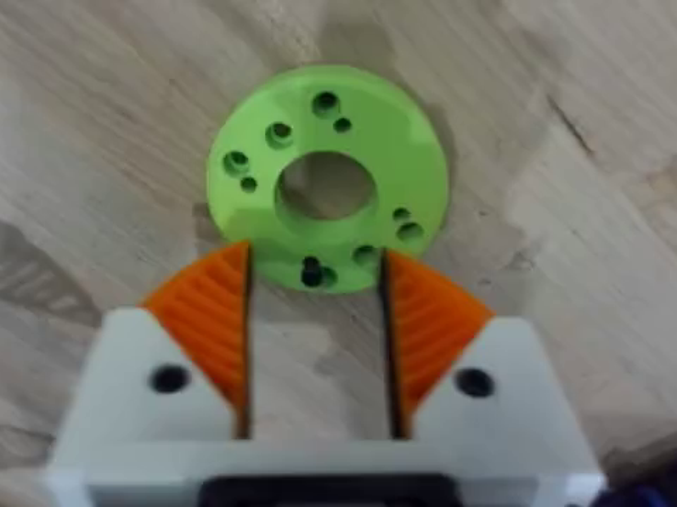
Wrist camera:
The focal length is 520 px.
camera-nearest of pixel (17, 304) and pixel (6, 403): pixel (17, 304)
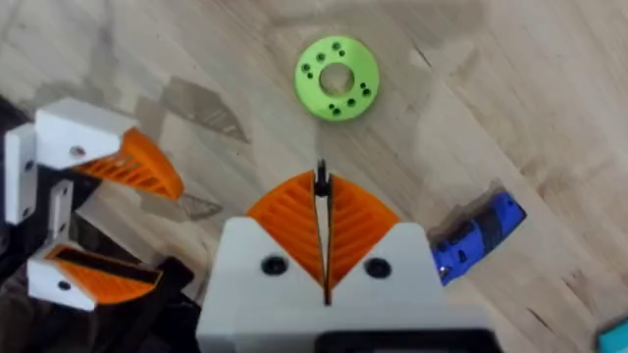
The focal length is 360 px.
camera-nearest of pixel (383, 16) and pixel (56, 191): pixel (56, 191)
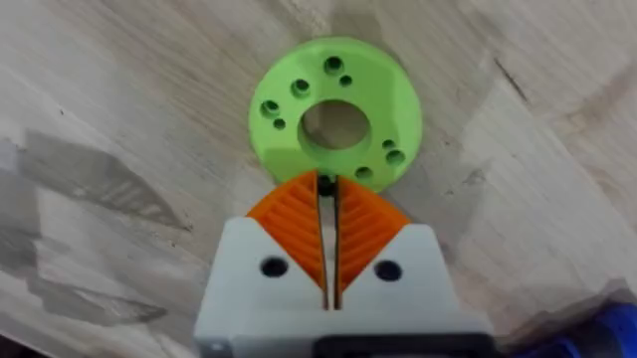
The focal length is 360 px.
camera-nearest of pixel (81, 116) and pixel (600, 81): pixel (600, 81)
